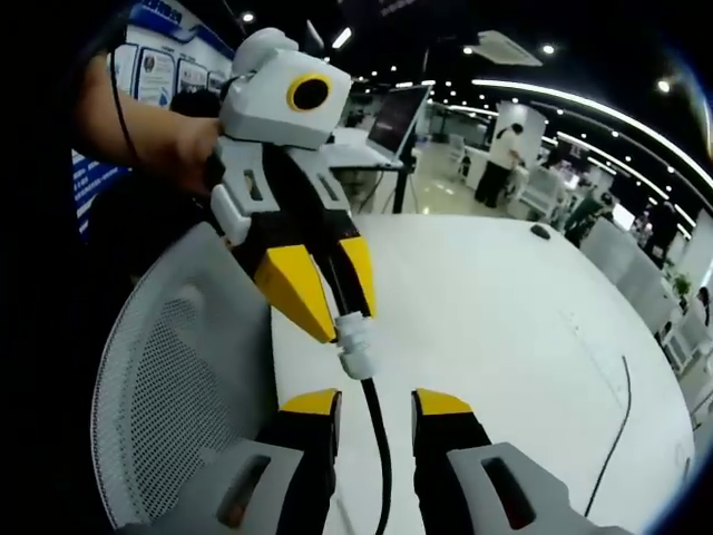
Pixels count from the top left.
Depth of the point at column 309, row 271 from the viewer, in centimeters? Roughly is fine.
10 cm
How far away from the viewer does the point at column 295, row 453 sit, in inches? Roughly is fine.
2 in
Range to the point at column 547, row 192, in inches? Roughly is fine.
83 in
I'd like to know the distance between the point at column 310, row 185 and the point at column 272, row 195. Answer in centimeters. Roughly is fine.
3 cm
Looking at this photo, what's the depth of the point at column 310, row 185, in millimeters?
137 mm
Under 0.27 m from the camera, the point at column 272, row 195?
yes
